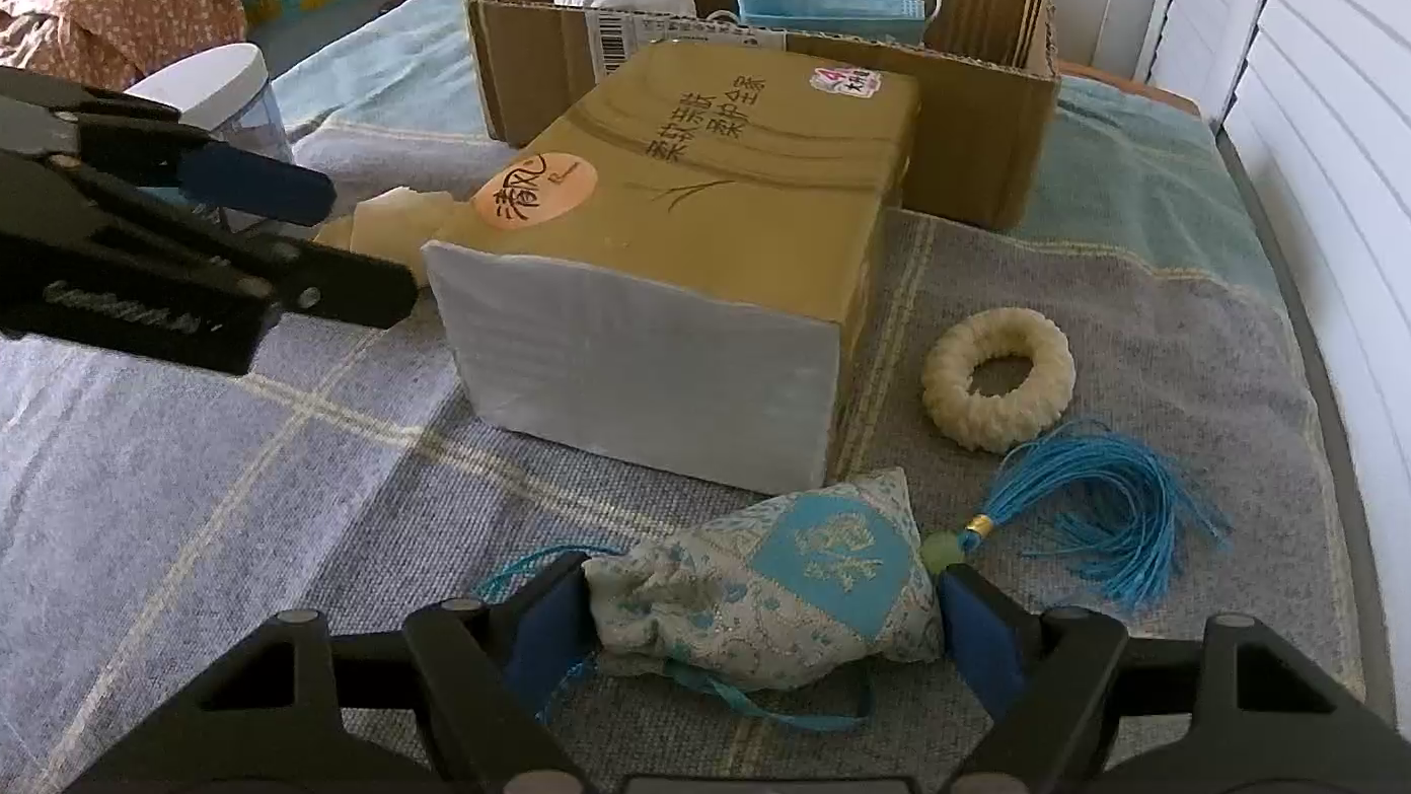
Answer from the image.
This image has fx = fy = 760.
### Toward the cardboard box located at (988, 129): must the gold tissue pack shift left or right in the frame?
right

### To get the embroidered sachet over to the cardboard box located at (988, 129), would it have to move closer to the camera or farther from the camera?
farther

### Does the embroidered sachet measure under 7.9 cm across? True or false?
True

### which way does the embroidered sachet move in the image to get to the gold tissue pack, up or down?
up

